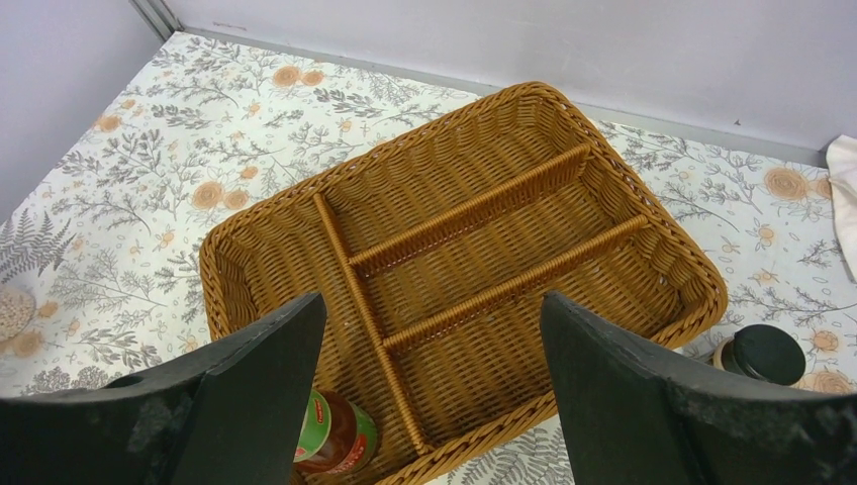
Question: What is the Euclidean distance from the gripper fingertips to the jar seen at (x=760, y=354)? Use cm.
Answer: 25.4 cm

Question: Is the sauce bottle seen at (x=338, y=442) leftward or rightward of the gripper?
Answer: Left

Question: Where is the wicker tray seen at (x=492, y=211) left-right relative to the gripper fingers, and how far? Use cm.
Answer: Right 6.0 cm

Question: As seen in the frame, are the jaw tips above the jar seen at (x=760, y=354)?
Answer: Yes

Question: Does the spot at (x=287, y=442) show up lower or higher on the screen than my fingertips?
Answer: Lower

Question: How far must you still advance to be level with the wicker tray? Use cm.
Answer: 22.5 cm

